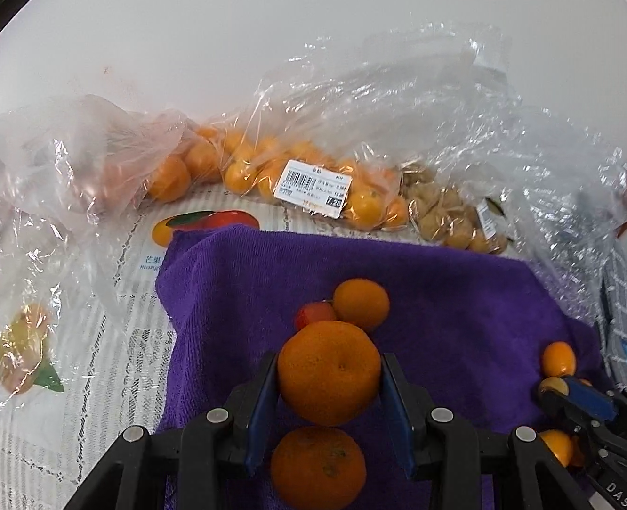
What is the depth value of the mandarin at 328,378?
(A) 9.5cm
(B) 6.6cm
A
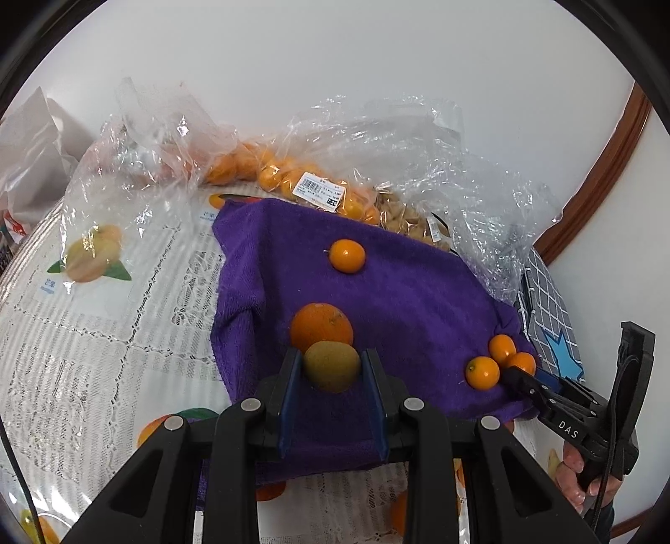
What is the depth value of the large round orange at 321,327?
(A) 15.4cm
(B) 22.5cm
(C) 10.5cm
A
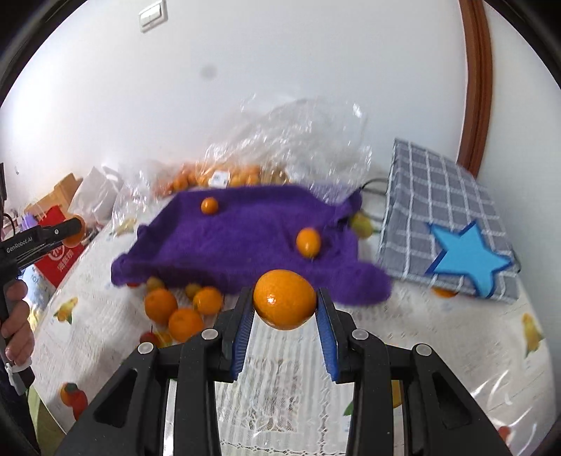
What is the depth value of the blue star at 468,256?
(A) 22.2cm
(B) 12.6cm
A
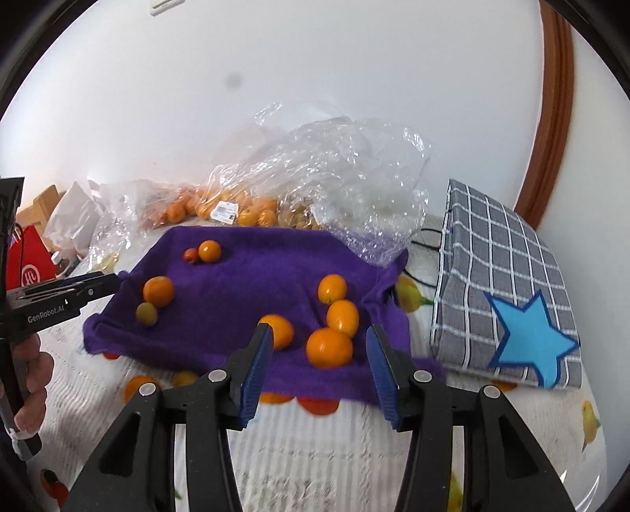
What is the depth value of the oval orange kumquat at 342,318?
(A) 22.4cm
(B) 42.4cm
A
